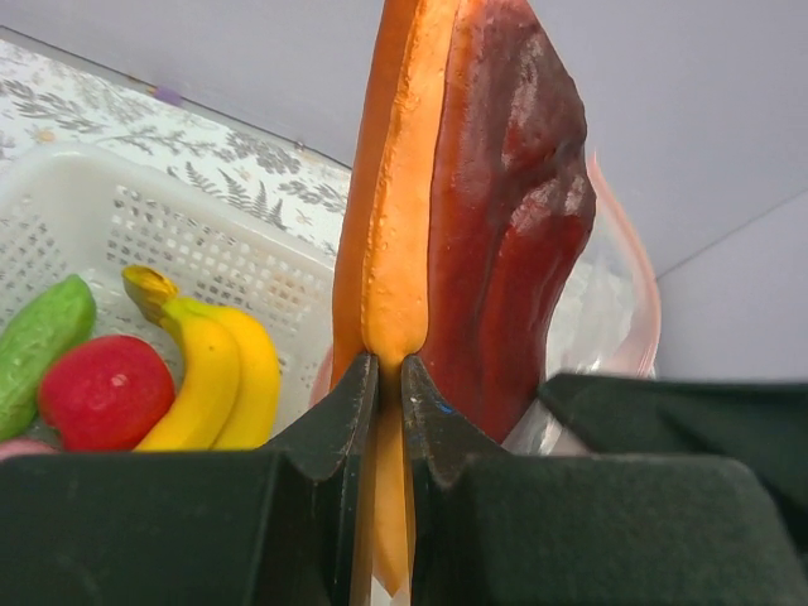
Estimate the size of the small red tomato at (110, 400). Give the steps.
True span ≈ 7.1 cm
Edges: (74, 349), (139, 440)
Span in the image = √((139 - 74)² + (440 - 349)²) = 112 px
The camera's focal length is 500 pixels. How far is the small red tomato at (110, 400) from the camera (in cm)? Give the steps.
Distance = focal length × true span / span in the image = 500 × 7.1 / 112 = 31.7 cm
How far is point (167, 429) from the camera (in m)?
0.305
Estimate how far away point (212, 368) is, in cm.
33.2
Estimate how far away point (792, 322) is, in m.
0.572
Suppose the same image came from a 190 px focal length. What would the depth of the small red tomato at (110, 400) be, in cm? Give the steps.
Distance = focal length × true span / span in the image = 190 × 7.1 / 112 = 12.0 cm
